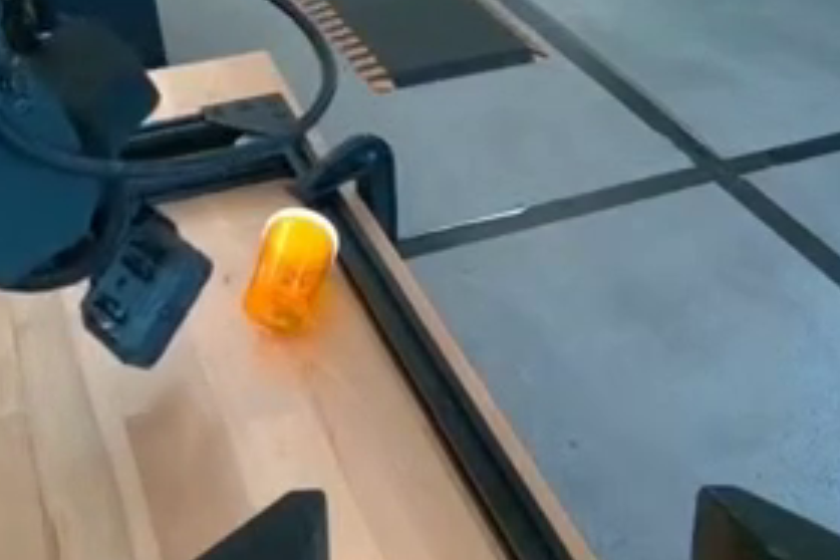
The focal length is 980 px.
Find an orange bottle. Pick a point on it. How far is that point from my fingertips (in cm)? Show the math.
Where the fingertips would meet: pixel (528, 535), depth ≈ 10.9 cm
Orange bottle: pixel (302, 236), depth ≈ 55.9 cm
Ahead = object depth - fingertip depth = 55.9 - 10.9 = 45.0 cm
Right of the fingertips ≈ -8.5 cm
Down from the fingertips ≈ -9.4 cm
Distance = √(ahead² + right² + down²) = √(45.0² + (-8.5)² + (-9.4)²) = 46.8 cm
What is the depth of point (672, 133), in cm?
232.6
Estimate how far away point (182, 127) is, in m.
0.69
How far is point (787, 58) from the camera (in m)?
2.61
